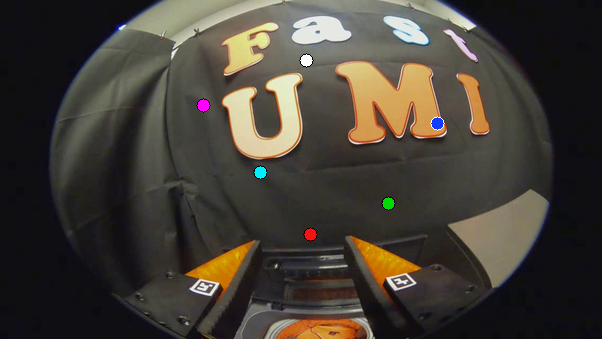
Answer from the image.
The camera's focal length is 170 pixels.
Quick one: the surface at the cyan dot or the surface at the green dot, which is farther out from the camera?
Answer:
Farther: the surface at the cyan dot
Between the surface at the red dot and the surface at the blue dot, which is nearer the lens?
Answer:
The surface at the blue dot is in front.
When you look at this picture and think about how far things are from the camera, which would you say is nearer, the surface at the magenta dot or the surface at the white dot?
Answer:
The surface at the white dot, by the look of it.
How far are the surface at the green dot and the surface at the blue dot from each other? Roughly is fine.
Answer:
I'd say 38 cm.
